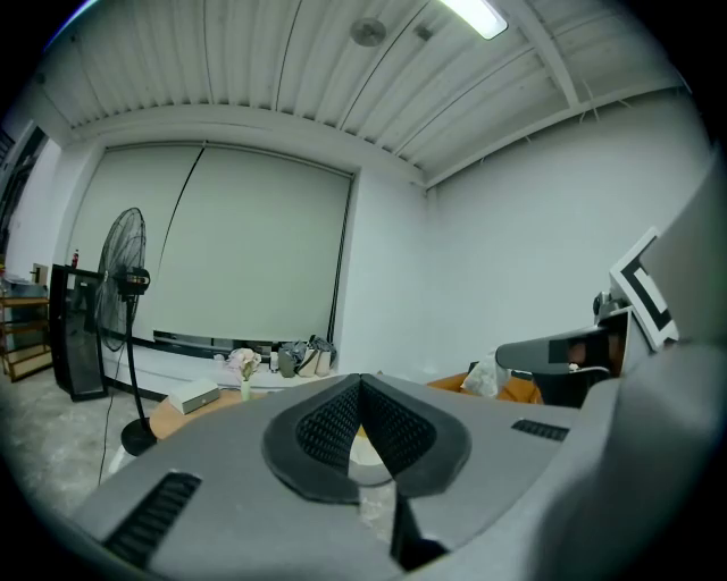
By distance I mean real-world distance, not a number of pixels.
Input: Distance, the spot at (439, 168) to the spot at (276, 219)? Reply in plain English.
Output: Just about 1.84 meters.
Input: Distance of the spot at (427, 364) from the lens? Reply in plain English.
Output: Approximately 1.77 meters.
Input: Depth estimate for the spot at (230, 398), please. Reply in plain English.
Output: That's 0.69 meters.
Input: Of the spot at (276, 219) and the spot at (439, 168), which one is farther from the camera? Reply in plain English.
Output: The spot at (439, 168) is further away.
